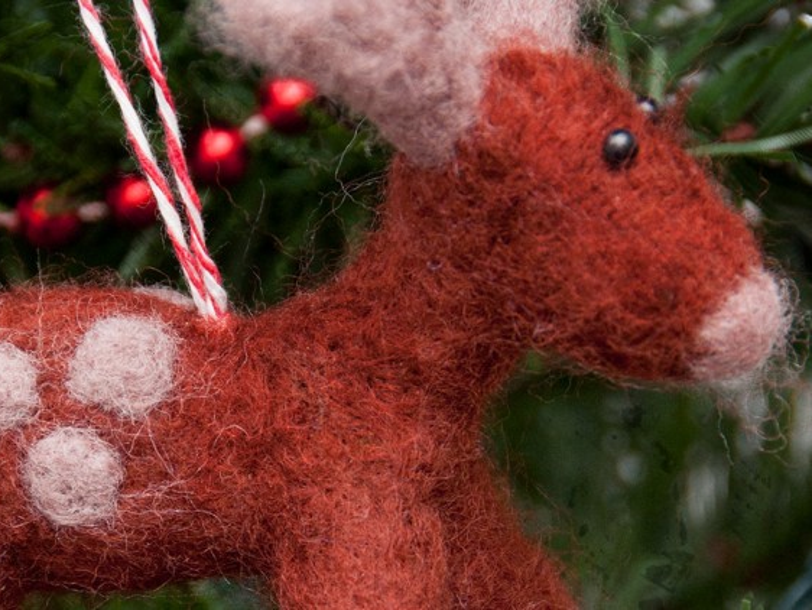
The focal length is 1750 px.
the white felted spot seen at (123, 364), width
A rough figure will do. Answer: The estimated width of the white felted spot seen at (123, 364) is 0.01 meters.
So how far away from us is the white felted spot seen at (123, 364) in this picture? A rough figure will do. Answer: The camera is separated from the white felted spot seen at (123, 364) by 0.17 meters.
